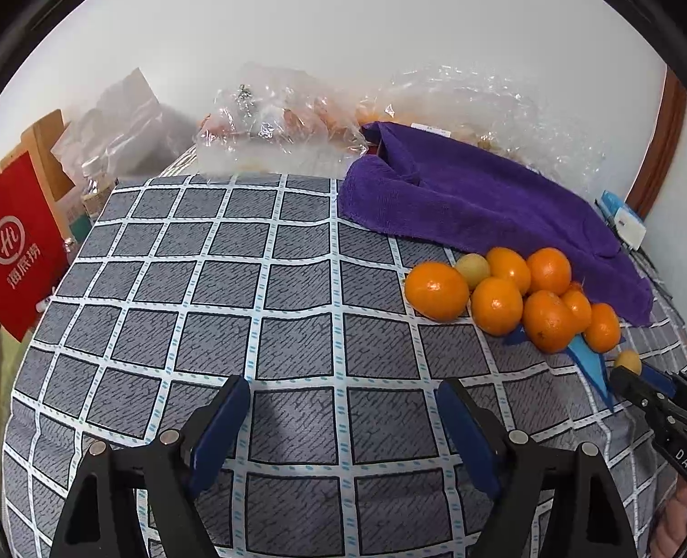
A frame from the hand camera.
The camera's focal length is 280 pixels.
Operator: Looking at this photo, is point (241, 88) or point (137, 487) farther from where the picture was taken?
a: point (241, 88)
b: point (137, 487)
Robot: a
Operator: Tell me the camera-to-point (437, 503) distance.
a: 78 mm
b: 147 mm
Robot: a
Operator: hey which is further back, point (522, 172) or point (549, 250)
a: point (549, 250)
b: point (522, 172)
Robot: b
